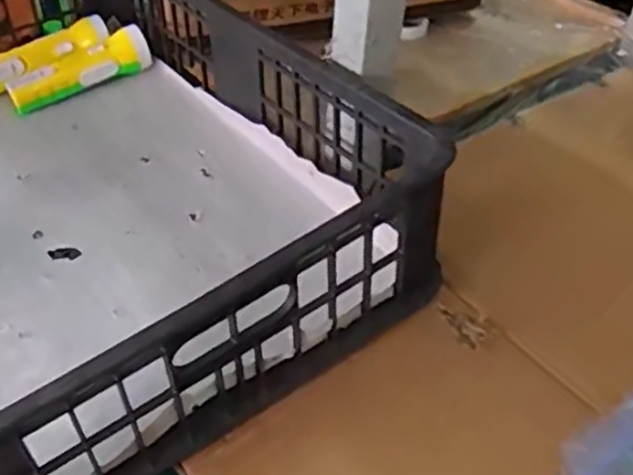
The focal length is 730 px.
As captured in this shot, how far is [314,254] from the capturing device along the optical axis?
1.532 feet

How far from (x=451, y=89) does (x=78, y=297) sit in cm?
47.7

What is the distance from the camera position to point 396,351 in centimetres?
56.2

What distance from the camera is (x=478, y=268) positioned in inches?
24.46

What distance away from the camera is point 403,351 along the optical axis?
1.844 feet

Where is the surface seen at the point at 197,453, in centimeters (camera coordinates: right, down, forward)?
(-8.3, 14.9, 49.9)

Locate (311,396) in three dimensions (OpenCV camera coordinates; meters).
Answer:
(-0.006, 0.116, 0.538)

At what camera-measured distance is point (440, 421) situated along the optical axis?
548 mm

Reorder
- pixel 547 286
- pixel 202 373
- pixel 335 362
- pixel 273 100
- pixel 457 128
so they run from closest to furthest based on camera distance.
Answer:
pixel 202 373 → pixel 335 362 → pixel 547 286 → pixel 273 100 → pixel 457 128

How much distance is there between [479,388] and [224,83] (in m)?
0.400

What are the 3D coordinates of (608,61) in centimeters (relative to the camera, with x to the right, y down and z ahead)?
(32.4, -19.9, 88.4)

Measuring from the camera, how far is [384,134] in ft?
1.871

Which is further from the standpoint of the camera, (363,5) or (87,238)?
(87,238)

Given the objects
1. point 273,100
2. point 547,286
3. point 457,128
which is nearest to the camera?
point 547,286

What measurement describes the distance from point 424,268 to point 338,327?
84mm

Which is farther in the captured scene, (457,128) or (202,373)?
(457,128)

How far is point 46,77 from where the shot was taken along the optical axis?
2.643 ft

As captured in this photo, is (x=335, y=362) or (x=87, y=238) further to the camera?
(x=87, y=238)

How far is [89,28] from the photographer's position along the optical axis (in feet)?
2.731

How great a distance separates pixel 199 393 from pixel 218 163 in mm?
289

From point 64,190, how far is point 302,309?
338 mm

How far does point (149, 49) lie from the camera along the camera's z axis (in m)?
0.851

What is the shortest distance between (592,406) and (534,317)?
77mm
